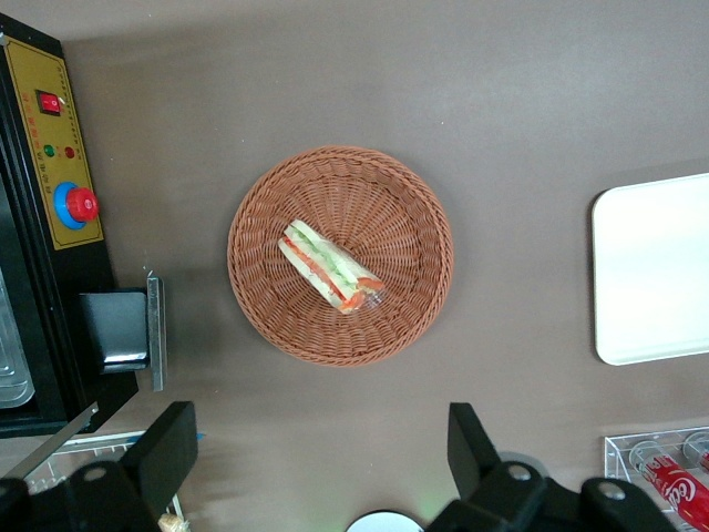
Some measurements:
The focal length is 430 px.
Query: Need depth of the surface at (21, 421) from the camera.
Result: 20.4in.
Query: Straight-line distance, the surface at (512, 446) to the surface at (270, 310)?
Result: 17.3in.
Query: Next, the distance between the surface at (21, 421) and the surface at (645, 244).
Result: 33.3in.
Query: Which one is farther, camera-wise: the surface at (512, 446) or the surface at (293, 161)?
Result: The surface at (512, 446).
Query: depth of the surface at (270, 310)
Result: 23.5in.
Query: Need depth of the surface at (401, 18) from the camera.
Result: 21.2in.
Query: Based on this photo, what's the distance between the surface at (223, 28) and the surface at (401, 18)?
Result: 8.9in.
